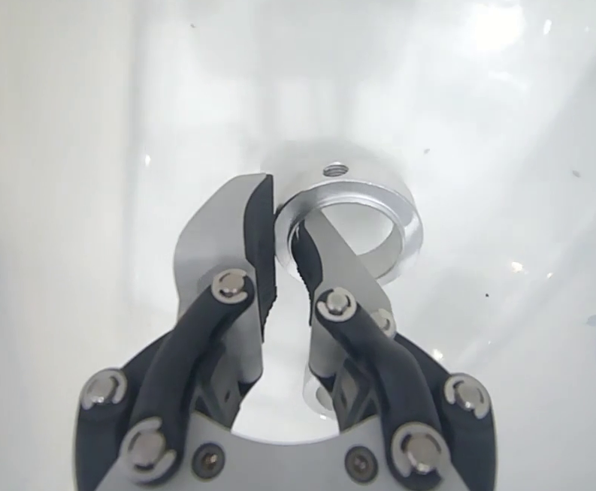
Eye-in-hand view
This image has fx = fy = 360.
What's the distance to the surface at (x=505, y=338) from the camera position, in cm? 17.9 centimetres.
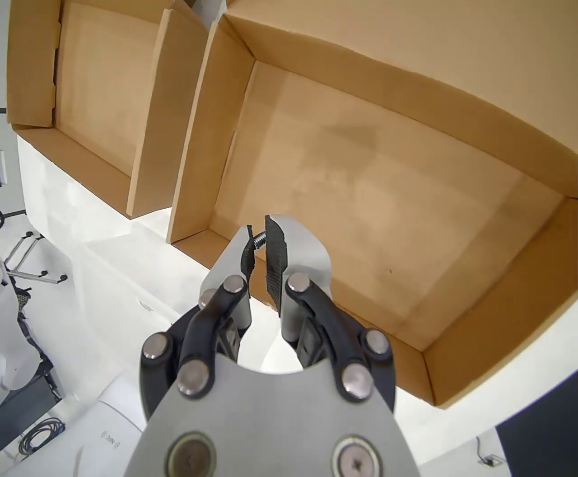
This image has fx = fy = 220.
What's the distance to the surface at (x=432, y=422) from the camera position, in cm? 26.6 centimetres.
